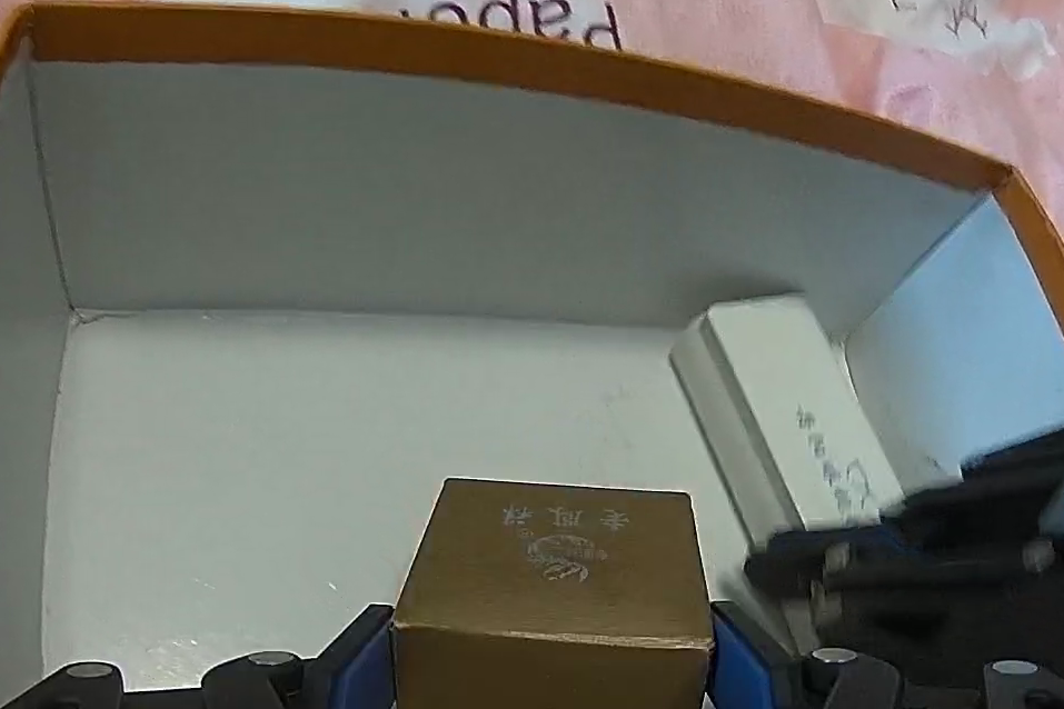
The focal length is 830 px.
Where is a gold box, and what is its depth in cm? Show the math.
Location: (553, 617)
Endpoints: (396, 629), (710, 650)
Span in pixels = sqrt((710 - 396)^2 + (650 - 629)^2) = 315 px
Real span ≈ 5.2 cm
Depth = focal length * real span / span in pixels = 830 * 5.2 / 315 = 13.7 cm
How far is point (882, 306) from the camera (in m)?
0.310
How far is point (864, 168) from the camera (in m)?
0.232
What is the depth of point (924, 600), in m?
0.162
